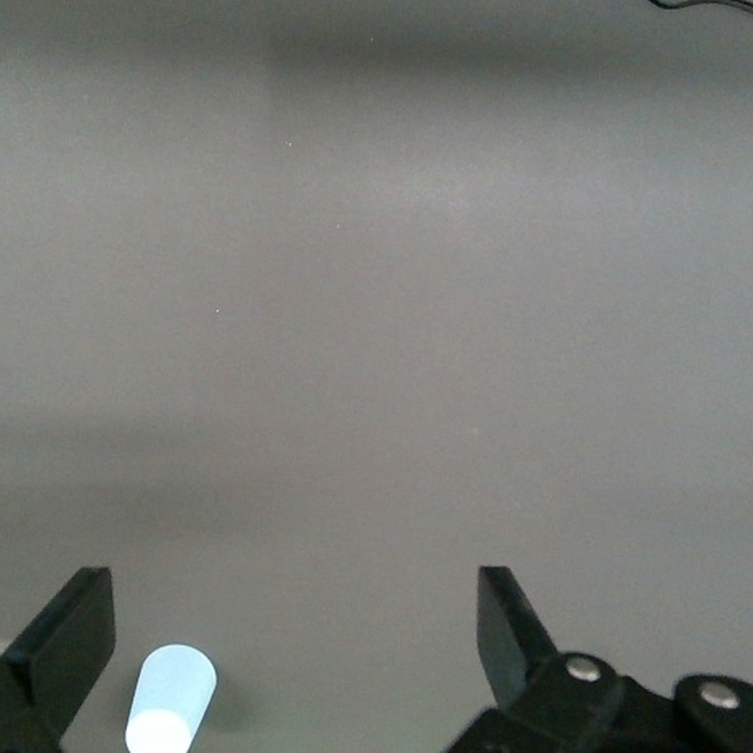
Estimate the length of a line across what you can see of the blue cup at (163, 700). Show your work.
Real size ~ 6.8 cm
Opposite edges: (135, 691), (205, 714)
Size in pixels = sqrt((205 - 135)**2 + (714 - 691)**2) = 74 px
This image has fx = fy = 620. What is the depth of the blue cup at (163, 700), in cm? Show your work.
Distance from the camera = focal length * real size / size in pixels = 620 * 6.8 / 74 = 57.0 cm
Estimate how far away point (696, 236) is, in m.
0.549
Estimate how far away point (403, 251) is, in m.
0.547
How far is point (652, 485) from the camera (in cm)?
59.4
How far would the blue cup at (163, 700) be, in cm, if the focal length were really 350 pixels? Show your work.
Distance from the camera = focal length * real size / size in pixels = 350 * 6.8 / 74 = 32.2 cm
